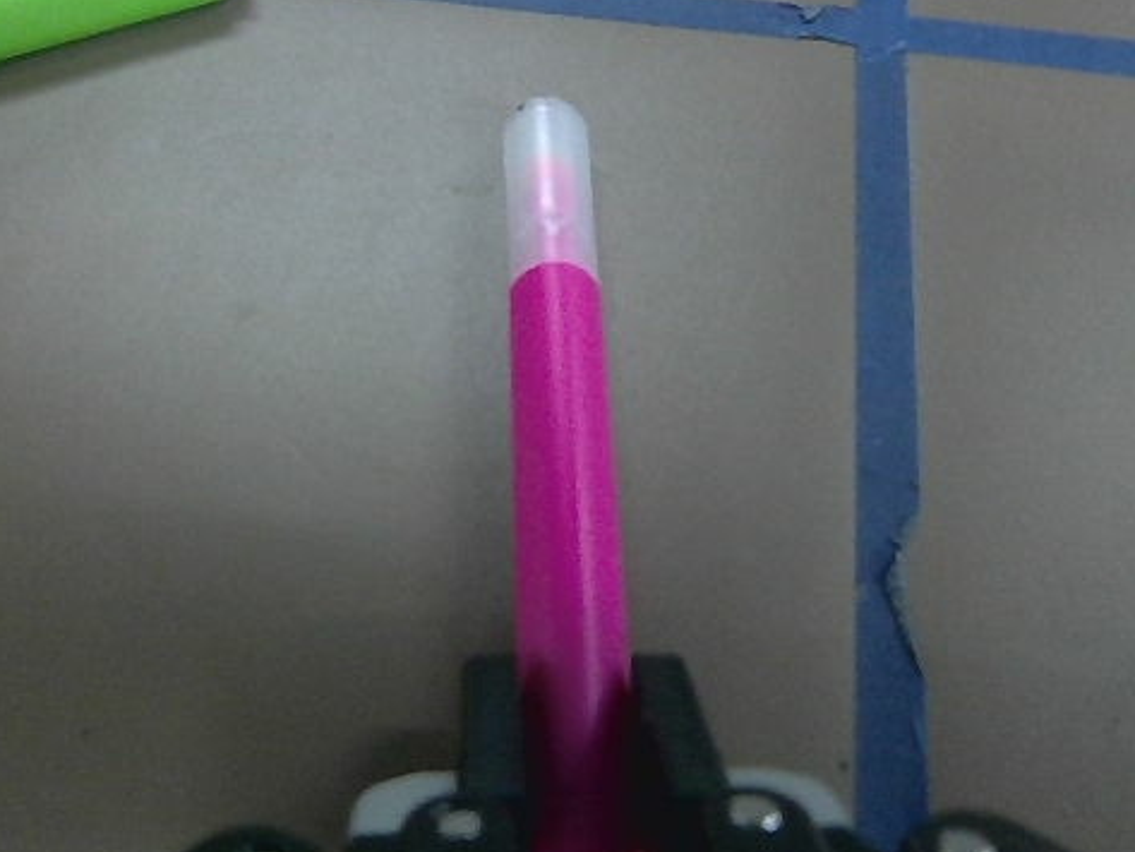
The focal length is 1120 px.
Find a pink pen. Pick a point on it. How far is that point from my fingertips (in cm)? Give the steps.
Where the fingertips would meet: at (573, 733), depth ≈ 16.0 cm
Pink pen: at (569, 625), depth ≈ 14.8 cm
Forward = object depth - fingertip depth = 14.8 - 16.0 = -1.2 cm
Right of the fingertips ≈ -0.1 cm
Down from the fingertips ≈ -1.9 cm
Straight-line distance = √(forward² + right² + down²) = √((-1.2)² + (-0.1)² + (-1.9)²) = 2.2 cm
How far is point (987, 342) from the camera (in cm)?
18.9
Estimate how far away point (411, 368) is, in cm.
18.8
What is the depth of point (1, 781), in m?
0.157
